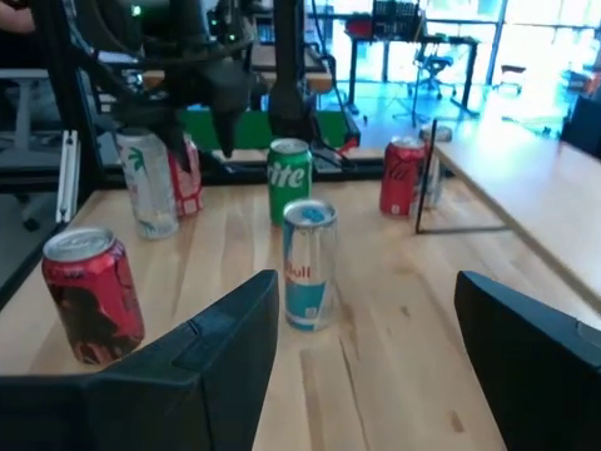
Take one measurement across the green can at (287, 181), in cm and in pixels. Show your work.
True size ≈ 6.2 cm
Edge pixels: (268, 181), (311, 181)
Size in pixels = 311 - 268 = 43 px
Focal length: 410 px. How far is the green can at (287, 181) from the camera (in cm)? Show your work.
Depth = focal length · true size / size in pixels = 410 · 6.2 / 43 = 59.1 cm
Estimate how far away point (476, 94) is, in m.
4.51
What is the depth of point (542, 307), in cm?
8.2
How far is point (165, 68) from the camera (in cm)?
43.4
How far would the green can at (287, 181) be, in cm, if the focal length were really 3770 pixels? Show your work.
Depth = focal length · true size / size in pixels = 3770 · 6.2 / 43 = 543.6 cm
